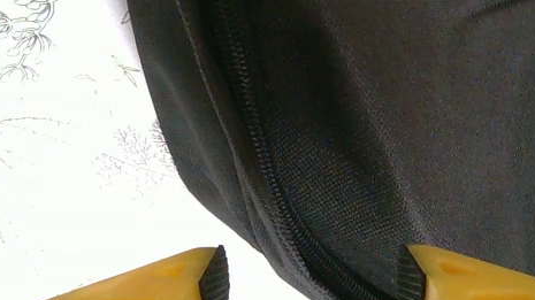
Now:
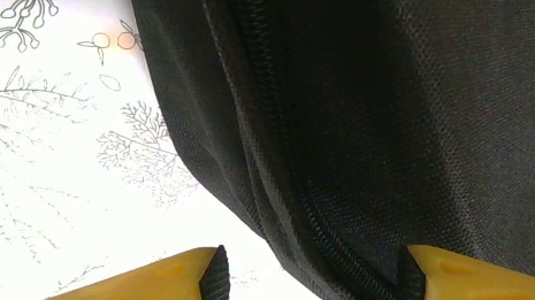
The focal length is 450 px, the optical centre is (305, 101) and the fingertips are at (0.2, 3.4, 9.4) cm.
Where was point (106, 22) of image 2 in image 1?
[99, 57]
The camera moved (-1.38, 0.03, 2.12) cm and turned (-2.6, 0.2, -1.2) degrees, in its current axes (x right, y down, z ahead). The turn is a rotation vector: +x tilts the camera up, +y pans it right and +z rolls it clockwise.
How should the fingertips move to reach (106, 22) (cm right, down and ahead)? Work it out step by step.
In image 1: (99, 57)
Lens distortion: small
With the camera's turn undone = (99, 57) rotated by (2.6, -0.2, 1.2) degrees = (97, 32)
Disparity in y = 32 - 22 = 10 px
Pixels from centre = 32 - 101 = -69 px
Depth = (focal length · move down - pixels from centre · move ahead) / disparity = (450 · 0.03 - (-69) · 2.12) / 10 = (13.5 - (-146.28)) / 10 = 159.78 / 10 = 16.0 cm
Right of the camera = (x - centre x) · depth / focal length = (106 - 305) · 16.0 / 450 = -7.1 cm
Down from the camera = (y - centre y) · depth / focal length = (22 - 101) · 16.0 / 450 = -2.8 cm
From the fingertips = (right, down, depth) - fingertips = (-7.1, -2.8, 16.0) - (0.2, 3.4, 9.4) = (-7.3, -6.2, 6.6) cm
If I closed now, would that point be between the fingertips? no
